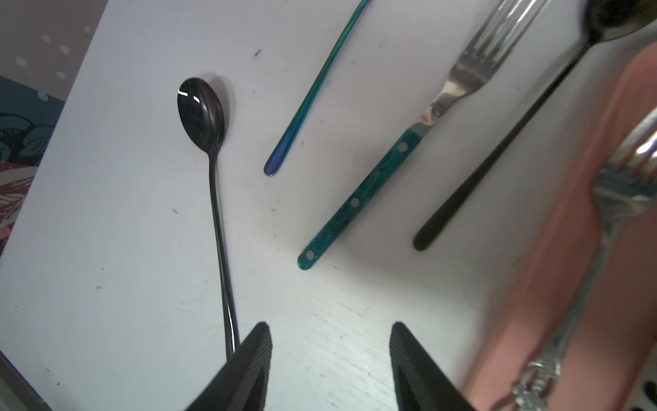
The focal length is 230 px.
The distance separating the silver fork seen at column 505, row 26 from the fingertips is 20.8cm.
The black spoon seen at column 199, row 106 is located 18.0cm from the end effector's fingertips.
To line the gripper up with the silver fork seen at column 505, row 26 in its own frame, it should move 11.6cm to the right and 11.8cm up.
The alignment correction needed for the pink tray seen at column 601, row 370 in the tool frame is 14.5cm to the right and 4.2cm down.
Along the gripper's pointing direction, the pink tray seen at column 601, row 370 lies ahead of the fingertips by 1.2cm.
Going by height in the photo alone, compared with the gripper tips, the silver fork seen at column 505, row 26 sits higher.
